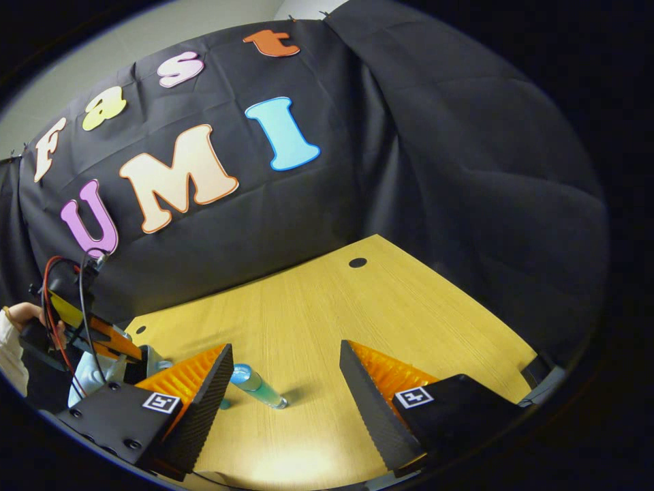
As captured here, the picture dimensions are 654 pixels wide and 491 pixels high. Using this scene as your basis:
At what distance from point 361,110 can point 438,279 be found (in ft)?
2.38

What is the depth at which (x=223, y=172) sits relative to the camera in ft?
1.95

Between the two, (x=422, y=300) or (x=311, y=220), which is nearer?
(x=422, y=300)

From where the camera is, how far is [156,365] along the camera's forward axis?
1.063ft

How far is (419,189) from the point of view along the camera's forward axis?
0.83 metres

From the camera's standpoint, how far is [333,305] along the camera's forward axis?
1.676ft

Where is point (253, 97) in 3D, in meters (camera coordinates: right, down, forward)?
(-0.218, -0.588, 0.566)

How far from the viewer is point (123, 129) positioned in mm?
414

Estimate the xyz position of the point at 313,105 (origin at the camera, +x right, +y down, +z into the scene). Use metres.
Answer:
(-0.020, -0.565, 0.633)

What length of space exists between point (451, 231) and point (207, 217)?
896 mm

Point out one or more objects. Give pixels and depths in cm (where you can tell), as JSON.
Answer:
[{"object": "white sleeve", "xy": [3, 348]}, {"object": "wooden counter", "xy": [394, 307], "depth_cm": 44.7}, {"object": "bench", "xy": [325, 307], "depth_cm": 51.1}, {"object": "small blue-green bottle", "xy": [257, 384], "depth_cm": 20.0}]

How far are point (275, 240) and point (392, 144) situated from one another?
2.084ft

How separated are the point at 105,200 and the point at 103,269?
1.042 ft

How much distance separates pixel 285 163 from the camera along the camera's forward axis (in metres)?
0.65

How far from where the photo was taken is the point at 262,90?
22.35 inches

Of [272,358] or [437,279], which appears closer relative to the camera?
[272,358]

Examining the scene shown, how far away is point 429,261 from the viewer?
3.162 feet
